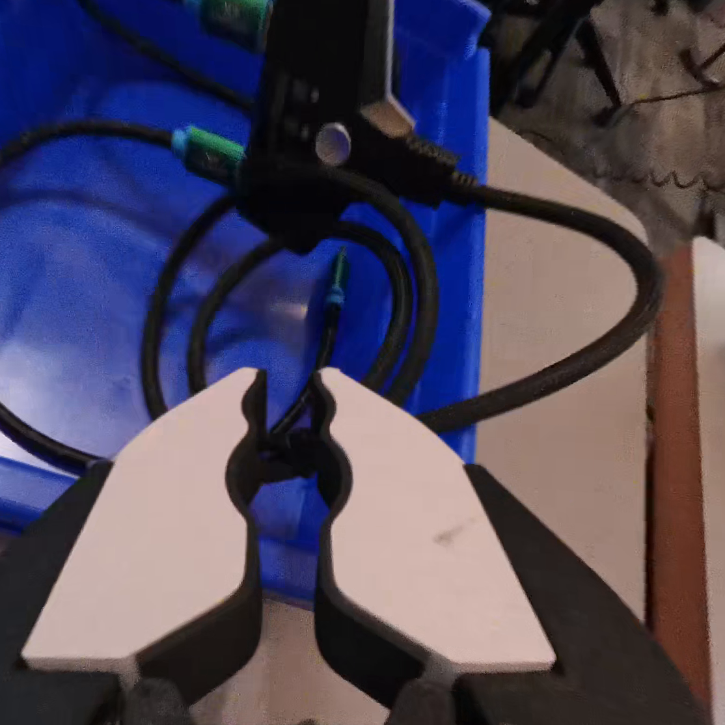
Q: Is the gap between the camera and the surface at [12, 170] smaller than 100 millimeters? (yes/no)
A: no
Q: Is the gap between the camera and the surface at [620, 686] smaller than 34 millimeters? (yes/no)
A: no
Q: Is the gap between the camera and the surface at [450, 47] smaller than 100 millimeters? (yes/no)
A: no
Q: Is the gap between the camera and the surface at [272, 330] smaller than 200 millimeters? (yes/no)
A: no
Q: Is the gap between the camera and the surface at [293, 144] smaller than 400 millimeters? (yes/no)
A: yes
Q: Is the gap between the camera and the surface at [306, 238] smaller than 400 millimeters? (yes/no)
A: yes
